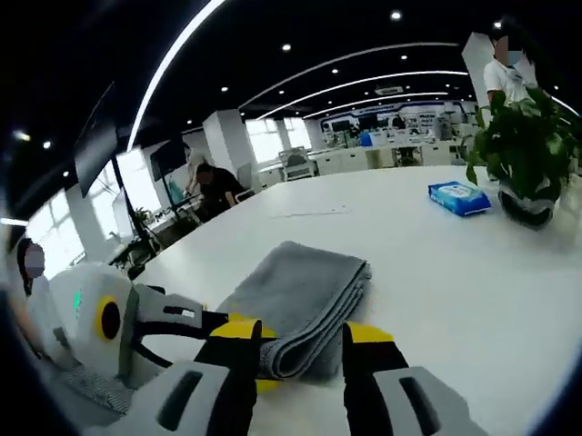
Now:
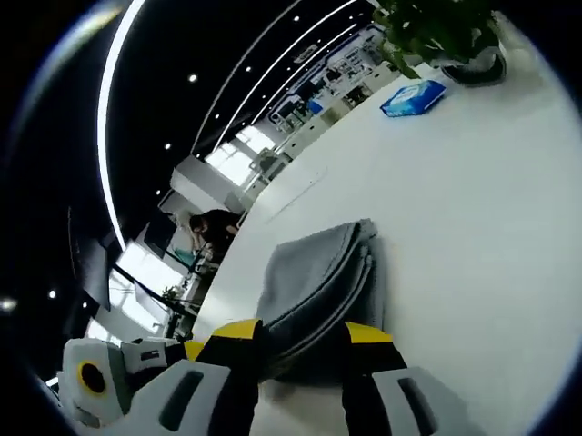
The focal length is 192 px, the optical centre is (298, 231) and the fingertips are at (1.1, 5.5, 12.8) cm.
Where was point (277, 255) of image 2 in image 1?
[284, 249]
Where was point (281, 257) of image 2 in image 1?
[287, 252]
